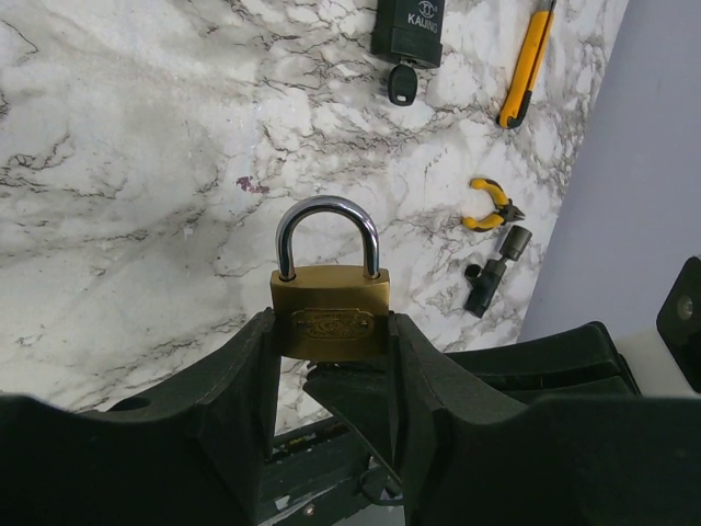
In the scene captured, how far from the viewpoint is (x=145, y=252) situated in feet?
0.79

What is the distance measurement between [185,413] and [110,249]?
0.644 feet

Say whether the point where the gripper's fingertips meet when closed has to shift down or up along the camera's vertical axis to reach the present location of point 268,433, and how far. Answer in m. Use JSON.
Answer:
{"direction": "down", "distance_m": 0.026}

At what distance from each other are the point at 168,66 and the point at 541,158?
20.07 inches

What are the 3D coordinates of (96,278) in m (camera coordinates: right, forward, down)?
(-0.137, 0.227, 0.006)

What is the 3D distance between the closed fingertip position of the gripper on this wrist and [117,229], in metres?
0.15

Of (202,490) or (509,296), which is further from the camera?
(509,296)

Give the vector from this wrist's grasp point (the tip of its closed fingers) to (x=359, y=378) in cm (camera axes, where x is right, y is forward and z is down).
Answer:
(0.9, 2.3, 2.5)

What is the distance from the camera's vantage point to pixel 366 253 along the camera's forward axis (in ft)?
0.42

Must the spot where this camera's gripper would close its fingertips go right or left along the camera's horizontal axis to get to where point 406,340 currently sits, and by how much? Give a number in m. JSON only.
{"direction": "right", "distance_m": 0.020}

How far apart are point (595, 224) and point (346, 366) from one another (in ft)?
2.13

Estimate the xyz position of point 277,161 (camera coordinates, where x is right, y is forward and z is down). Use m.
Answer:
(-0.051, 0.284, -0.071)

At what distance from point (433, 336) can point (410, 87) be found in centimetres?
29.9

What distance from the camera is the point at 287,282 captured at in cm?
13.2

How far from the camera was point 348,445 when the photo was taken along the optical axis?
45.8 cm

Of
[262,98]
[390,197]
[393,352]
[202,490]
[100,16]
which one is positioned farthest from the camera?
[390,197]

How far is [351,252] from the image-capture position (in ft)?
1.20

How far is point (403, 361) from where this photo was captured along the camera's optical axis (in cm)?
9.9

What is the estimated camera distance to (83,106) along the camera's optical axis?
7.82 inches

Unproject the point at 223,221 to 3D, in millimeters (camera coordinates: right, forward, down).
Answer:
(-82, 270, -29)

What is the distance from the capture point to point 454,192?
451 millimetres

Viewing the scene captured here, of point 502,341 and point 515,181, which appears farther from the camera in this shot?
point 502,341

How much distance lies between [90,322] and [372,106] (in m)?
0.24

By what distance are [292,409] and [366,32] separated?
1.005ft

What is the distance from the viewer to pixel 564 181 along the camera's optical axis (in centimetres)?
67.4

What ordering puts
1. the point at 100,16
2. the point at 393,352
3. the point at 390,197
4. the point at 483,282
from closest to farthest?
the point at 393,352 → the point at 100,16 → the point at 390,197 → the point at 483,282

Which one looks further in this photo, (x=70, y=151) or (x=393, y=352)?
(x=70, y=151)
